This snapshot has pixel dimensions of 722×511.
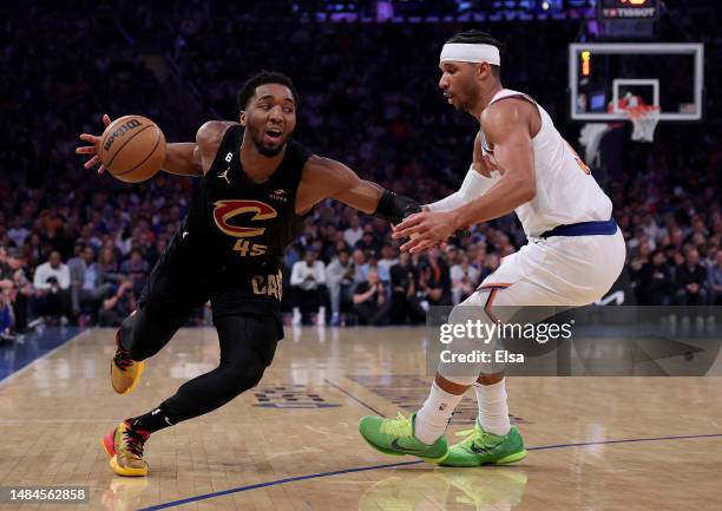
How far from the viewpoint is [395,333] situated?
15750mm

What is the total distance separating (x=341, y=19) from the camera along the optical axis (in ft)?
93.2

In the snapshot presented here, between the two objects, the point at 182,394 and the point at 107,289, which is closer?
the point at 182,394

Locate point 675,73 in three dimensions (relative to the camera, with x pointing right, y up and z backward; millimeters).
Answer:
(4326, 2500, -15047)

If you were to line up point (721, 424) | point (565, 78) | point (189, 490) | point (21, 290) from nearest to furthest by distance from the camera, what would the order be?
1. point (189, 490)
2. point (721, 424)
3. point (21, 290)
4. point (565, 78)

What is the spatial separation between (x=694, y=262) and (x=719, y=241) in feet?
4.24

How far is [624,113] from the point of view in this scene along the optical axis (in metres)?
15.0

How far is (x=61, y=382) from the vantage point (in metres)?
9.17

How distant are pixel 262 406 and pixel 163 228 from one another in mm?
11830

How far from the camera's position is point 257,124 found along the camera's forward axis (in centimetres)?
525

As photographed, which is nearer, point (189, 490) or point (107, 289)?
point (189, 490)

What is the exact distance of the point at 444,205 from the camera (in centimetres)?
557

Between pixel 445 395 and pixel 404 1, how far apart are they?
2433 cm

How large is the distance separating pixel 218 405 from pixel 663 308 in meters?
13.9

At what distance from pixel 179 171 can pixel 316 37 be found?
75.9ft

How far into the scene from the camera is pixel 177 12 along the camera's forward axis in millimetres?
27812

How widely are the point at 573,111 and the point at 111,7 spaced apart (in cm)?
1525

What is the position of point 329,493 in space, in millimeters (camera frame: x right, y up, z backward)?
(-133, -1015, -4656)

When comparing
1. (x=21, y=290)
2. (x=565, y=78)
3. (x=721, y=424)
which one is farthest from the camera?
(x=565, y=78)

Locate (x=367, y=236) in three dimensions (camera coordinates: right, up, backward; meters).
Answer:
(0.11, 0.32, -18.72)

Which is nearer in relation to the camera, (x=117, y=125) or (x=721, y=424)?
(x=117, y=125)

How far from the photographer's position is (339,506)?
4395 mm

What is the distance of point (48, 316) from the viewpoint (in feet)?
55.9
